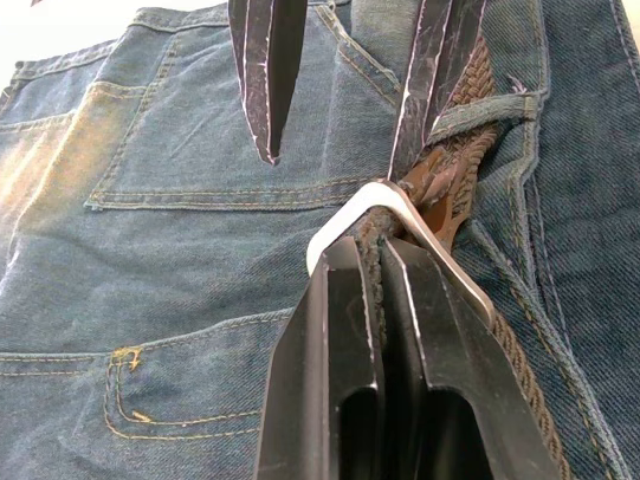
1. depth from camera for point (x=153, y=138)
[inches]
roughly 10.9 in
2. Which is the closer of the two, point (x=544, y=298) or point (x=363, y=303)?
point (x=363, y=303)
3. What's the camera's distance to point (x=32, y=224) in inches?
roughly 11.1 in
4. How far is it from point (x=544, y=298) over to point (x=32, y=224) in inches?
roughly 11.1 in
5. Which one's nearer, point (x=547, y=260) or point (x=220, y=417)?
point (x=547, y=260)
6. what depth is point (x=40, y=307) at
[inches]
roughly 9.4 in
